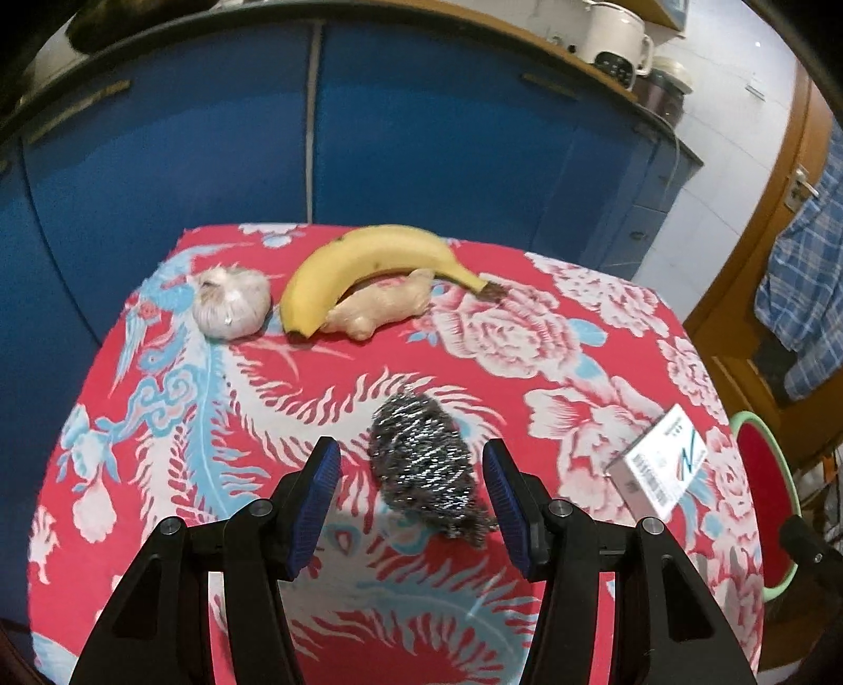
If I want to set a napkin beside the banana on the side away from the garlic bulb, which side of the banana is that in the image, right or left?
right
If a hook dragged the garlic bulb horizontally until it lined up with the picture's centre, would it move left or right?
right
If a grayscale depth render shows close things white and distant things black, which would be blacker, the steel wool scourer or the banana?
the banana
